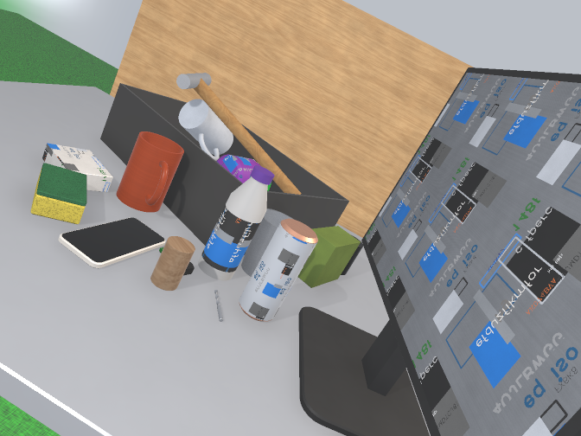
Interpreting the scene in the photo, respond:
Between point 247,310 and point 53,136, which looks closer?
point 247,310

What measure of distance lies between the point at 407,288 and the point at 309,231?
5.49 inches

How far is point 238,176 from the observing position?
0.873m

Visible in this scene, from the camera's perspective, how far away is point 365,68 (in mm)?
1146

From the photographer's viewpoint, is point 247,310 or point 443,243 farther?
point 247,310

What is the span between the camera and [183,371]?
0.443 metres

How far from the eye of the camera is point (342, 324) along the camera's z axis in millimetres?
668

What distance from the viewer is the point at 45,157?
684 millimetres

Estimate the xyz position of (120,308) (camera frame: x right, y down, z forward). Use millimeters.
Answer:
(-184, 98, 478)

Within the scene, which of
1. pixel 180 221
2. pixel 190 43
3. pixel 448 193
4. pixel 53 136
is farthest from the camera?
pixel 190 43

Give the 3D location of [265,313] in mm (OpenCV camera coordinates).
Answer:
(-32, 124, 579)

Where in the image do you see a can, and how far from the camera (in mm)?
[277,270], 556 mm

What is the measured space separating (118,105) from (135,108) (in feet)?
0.182

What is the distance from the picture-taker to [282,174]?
87.3 centimetres

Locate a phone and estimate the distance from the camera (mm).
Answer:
(111,241), 567 mm

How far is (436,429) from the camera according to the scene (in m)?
0.388

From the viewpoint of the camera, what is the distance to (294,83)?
1190mm

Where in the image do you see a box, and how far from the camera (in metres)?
(79, 164), 0.671 metres

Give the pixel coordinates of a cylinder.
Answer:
(172, 263)

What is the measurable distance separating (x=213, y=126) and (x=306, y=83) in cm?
40.3

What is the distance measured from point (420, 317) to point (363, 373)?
13.4 centimetres
